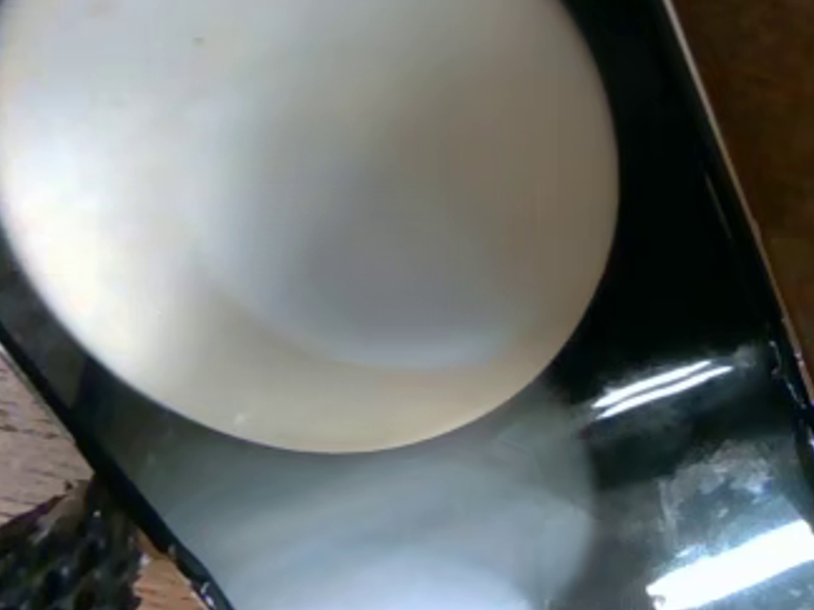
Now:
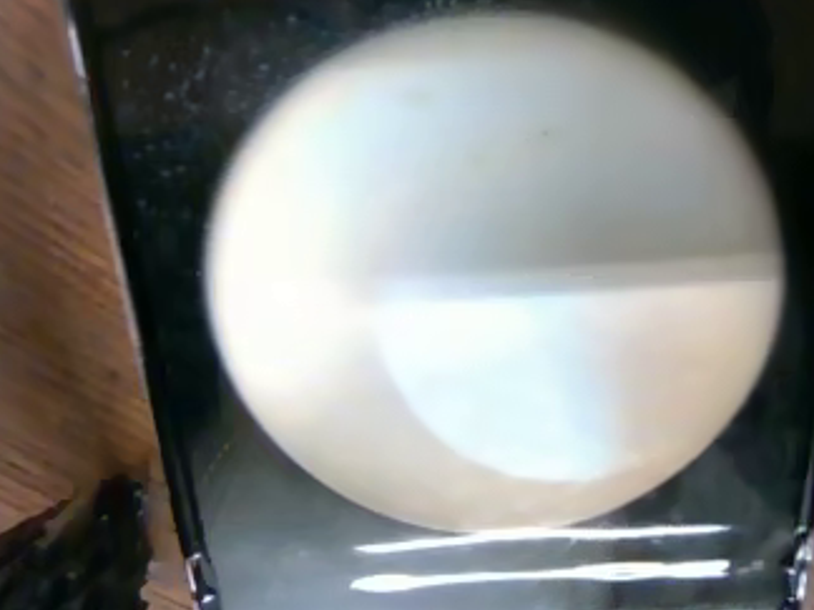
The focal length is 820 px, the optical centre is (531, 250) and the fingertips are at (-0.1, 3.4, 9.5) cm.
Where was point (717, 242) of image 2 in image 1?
[500, 40]
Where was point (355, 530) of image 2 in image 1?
[301, 477]
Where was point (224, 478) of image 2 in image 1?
[156, 463]
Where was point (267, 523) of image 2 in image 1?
[219, 497]
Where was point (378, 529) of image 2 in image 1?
[321, 469]
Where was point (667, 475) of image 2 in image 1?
[578, 310]
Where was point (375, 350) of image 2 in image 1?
[207, 280]
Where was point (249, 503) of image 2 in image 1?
[195, 483]
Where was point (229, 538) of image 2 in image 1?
[194, 522]
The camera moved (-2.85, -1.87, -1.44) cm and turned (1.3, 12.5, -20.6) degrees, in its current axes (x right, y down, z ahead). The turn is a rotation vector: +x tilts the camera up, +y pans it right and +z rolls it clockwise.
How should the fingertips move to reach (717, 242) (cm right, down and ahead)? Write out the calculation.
Match in image 1: (500, 40)
Lens distortion: small
With the camera's turn undone = (500, 40) rotated by (-1.3, -12.5, 20.6) degrees = (396, 25)
Disparity in x = 396 - 717 = -321 px
Pixels from centre = 396 - 531 = -135 px
Depth = (focal length * move right - pixels from centre * move ahead) / disparity = (820 * (-2.85) - (-135) * (-1.44)) / (-321) = (-2337 - 194.4) / (-321) = -2531.4 / (-321) = 7.9 cm
Right of the camera = (x - centre x) * depth / focal length = (717 - 531) * 7.9 / 820 = 1.8 cm
Down from the camera = (y - centre y) * depth / focal length = (242 - 250) * 7.9 / 820 = -0.1 cm
From the fingertips = (right, down, depth) - fingertips = (1.8, -0.1, 7.9) - (-0.1, 3.4, 9.5) = (1.9, -3.5, -1.6) cm
Is that point where the fingertips would close? no
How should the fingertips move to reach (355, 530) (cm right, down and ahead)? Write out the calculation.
Match in image 1: (301, 477)
Lens distortion: small
With the camera's turn undone = (301, 477) rotated by (-1.3, -12.5, 20.6) degrees = (14, 381)
Disparity in x = 14 - 355 = -341 px
Pixels from centre = 14 - 531 = -517 px
Depth = (focal length * move right - pixels from centre * move ahead) / disparity = (820 * (-2.85) - (-517) * (-1.44)) / (-341) = (-2337 - 744.48) / (-341) = -3081.48 / (-341) = 9.0 cm
Right of the camera = (x - centre x) * depth / focal length = (355 - 531) * 9.0 / 820 = -1.9 cm
Down from the camera = (y - centre y) * depth / focal length = (530 - 250) * 9.0 / 820 = 3.1 cm
From the fingertips = (right, down, depth) - fingertips = (-1.9, 3.1, 9.0) - (-0.1, 3.4, 9.5) = (-1.8, -0.3, -0.5) cm
Is that point where the fingertips would close? yes
